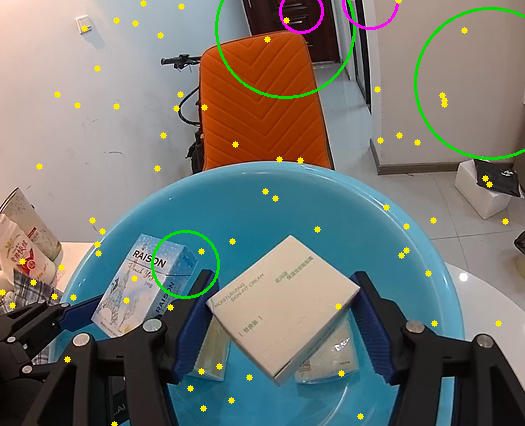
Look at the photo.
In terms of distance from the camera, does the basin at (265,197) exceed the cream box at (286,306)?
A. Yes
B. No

A

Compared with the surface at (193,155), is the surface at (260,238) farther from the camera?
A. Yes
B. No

B

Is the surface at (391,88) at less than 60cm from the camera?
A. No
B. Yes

A

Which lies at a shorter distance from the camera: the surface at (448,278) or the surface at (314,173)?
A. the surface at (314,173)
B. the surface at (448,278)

B

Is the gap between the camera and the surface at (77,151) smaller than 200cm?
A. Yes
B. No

A

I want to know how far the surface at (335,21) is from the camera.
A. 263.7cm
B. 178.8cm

A

